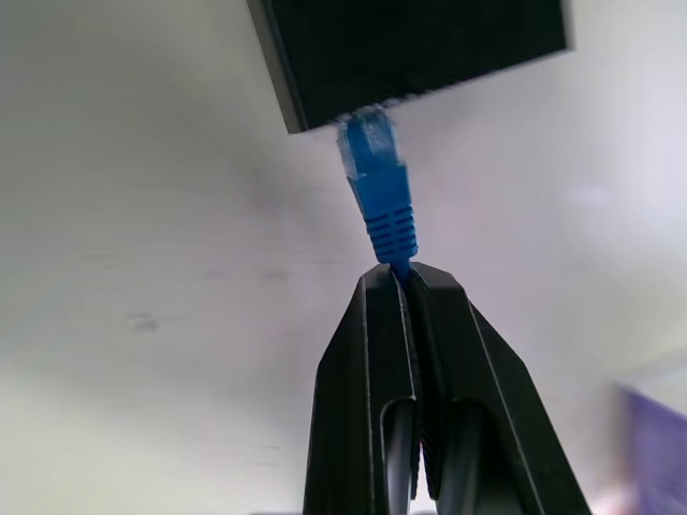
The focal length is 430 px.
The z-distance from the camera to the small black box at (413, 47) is 7 cm.
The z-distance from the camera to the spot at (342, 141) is 8 cm.
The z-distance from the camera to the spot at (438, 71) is 7 cm.
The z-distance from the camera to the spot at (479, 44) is 7 cm.
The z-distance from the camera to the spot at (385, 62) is 7 cm.
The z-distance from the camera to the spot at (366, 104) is 7 cm.
